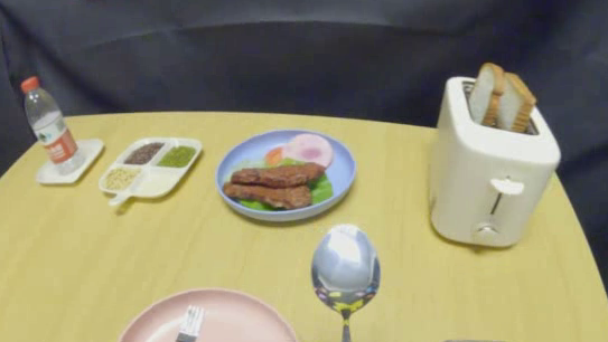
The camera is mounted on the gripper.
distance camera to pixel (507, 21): 0.599 metres
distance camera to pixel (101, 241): 0.465 metres
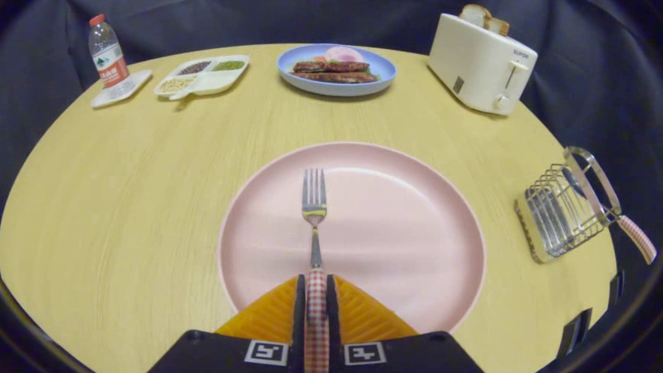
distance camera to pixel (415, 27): 0.552 metres
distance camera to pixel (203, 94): 0.318 metres
